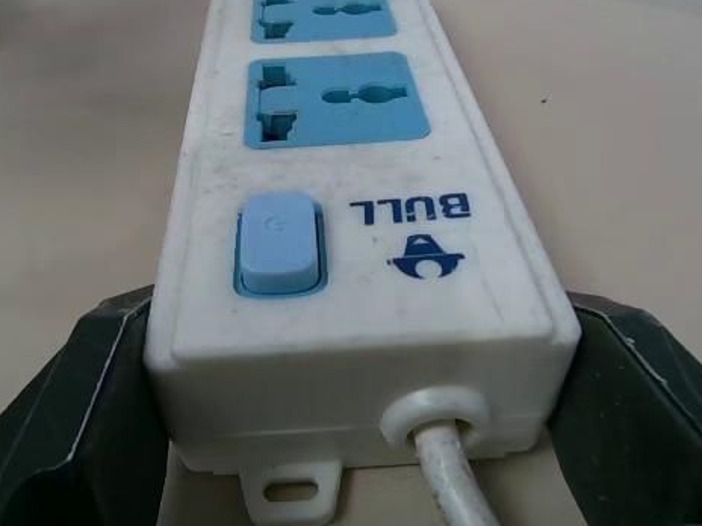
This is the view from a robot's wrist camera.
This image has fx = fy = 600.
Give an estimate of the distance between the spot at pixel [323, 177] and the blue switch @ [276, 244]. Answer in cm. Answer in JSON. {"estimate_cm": 1.9}
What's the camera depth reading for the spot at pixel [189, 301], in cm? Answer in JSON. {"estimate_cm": 7.6}
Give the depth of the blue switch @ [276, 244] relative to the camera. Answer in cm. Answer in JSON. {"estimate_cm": 7.9}
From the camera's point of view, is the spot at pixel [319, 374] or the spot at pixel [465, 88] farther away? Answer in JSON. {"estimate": "spot at pixel [465, 88]"}
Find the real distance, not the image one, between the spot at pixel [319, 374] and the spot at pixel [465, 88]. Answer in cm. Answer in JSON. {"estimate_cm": 6.8}
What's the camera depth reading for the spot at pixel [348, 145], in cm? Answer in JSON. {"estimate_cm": 10.0}
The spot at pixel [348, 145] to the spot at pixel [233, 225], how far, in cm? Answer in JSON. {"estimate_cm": 2.6}
